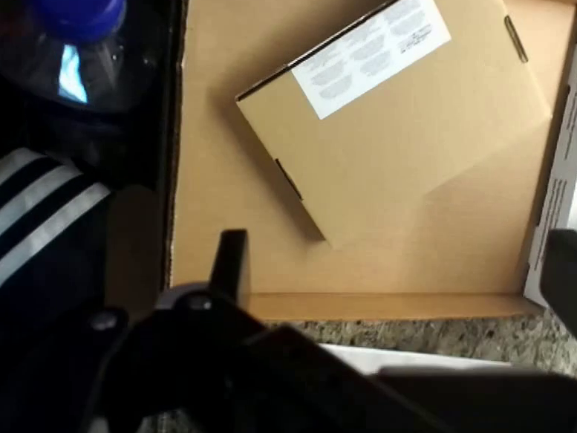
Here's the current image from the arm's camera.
estimated depth of the surface at x=63, y=56: 19.7 cm
the surface at x=465, y=351 z distance from camera: 61.2 cm
the smaller box seen at x=413, y=116 depth: 46.4 cm
nearest to cam (the surface at x=269, y=204|the surface at x=270, y=341): the surface at x=270, y=341
Euclidean the smaller box seen at x=413, y=116–the surface at x=269, y=204: 15.0 cm
camera depth of the surface at x=369, y=63: 44.3 cm
true distance the surface at x=224, y=215 to the surface at x=270, y=341: 40.0 cm
